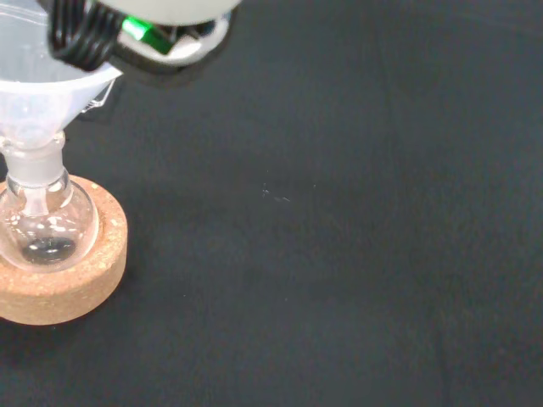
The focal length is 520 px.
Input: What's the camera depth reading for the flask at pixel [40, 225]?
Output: 10 in
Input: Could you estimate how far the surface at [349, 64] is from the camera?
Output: 20 in
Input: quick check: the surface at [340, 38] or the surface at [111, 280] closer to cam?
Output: The surface at [111, 280]
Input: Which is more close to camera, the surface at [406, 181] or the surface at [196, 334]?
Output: The surface at [196, 334]
